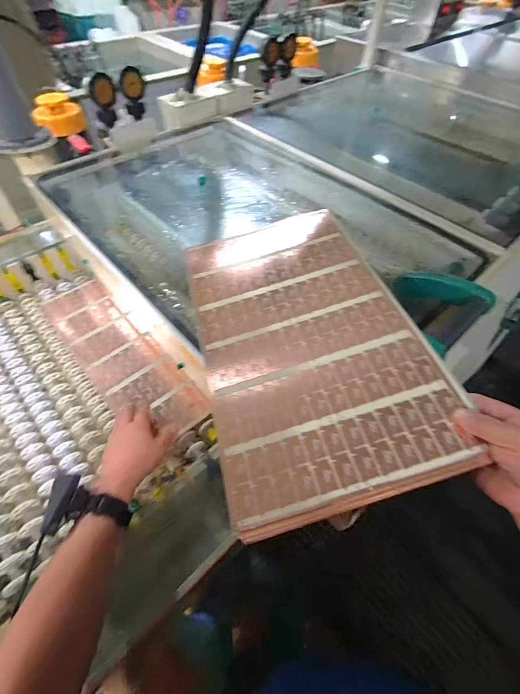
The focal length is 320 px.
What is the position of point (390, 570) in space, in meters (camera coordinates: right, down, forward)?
(0.533, 0.909, 1.290)

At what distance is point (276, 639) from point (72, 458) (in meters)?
1.13

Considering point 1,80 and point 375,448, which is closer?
point 375,448

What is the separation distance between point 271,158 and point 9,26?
59.21 inches

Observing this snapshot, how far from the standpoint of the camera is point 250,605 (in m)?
1.19

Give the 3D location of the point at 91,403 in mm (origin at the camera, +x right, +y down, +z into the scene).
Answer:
(-345, 115, 648)

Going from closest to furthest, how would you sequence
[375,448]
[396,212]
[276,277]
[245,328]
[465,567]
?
[375,448] < [245,328] < [276,277] < [396,212] < [465,567]

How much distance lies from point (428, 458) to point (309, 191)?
72.9 cm

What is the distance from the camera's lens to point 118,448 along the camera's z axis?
48.8cm

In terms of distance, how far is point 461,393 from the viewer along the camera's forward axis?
38.6 cm

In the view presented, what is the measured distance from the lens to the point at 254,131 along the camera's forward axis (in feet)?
3.31

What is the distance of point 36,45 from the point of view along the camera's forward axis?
1.53 metres

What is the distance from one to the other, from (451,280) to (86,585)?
0.66m

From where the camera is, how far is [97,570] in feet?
1.19

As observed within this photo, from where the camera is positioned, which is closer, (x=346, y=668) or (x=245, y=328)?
(x=245, y=328)

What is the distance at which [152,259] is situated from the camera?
2.759 ft

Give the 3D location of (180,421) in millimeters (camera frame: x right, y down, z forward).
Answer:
(-154, 143, 611)

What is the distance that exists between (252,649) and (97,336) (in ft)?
4.03

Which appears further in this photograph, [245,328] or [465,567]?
[465,567]

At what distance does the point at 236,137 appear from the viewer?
1.01 meters

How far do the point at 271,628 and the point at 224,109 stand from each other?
1861 mm

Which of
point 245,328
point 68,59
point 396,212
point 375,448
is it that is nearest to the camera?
point 375,448

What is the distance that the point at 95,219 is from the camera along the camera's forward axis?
35.84 inches
